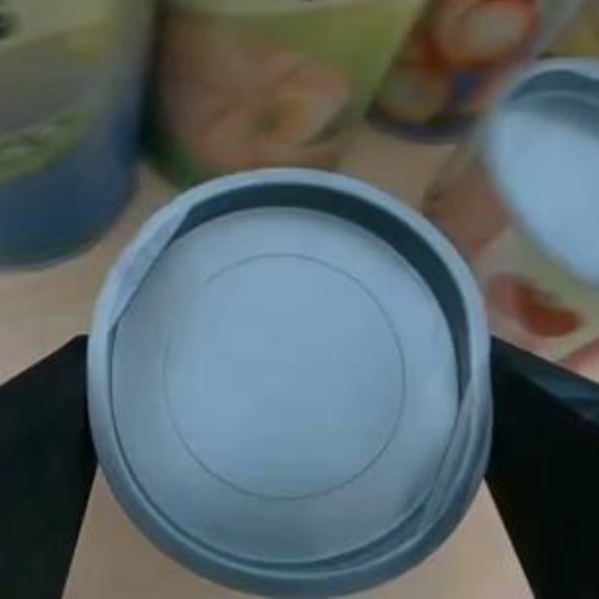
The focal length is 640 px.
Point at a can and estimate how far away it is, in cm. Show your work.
Pixel: (293, 340)
Edges: (89, 382), (490, 382)
Apparent span = 490 - 89 = 401 px
Physical span ≈ 5.9 cm
Distance from the camera = focal length * physical span / apparent span = 640 * 5.9 / 401 = 9.4 cm
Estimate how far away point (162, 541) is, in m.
0.087
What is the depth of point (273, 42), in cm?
12.9
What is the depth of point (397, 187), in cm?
20.2
